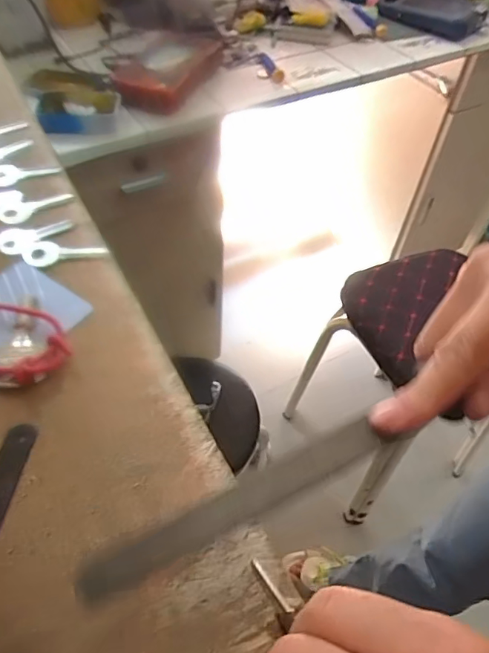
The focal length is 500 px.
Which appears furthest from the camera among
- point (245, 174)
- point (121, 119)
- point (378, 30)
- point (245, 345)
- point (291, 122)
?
point (245, 345)

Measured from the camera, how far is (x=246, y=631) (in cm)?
16.5

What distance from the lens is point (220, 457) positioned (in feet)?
0.670

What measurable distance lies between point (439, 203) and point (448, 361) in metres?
1.131

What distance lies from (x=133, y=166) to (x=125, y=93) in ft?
0.300

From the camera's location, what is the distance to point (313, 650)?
0.429ft

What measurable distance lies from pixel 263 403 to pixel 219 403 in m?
0.320

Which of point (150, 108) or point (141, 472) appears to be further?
point (150, 108)

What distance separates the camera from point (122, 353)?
233 mm

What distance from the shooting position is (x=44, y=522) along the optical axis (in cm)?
18.2

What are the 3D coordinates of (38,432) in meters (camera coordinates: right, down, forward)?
(-0.086, 0.044, 0.205)

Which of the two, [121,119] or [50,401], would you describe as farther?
[121,119]

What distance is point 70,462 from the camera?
0.198 m

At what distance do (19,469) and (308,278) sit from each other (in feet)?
4.334

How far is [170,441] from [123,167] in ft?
1.772

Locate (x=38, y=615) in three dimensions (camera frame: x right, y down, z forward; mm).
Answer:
(-70, 97, 163)

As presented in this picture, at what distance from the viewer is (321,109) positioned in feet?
3.348

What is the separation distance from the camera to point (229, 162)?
41.85 inches

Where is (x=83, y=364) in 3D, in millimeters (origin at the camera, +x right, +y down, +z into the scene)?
(-73, 17, 225)

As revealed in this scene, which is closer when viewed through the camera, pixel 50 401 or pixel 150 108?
pixel 50 401

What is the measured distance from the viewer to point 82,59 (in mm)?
741

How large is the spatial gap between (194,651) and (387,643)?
0.070 m

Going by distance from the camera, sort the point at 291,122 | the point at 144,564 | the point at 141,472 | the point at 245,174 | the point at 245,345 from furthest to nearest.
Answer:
the point at 245,345
the point at 245,174
the point at 291,122
the point at 141,472
the point at 144,564
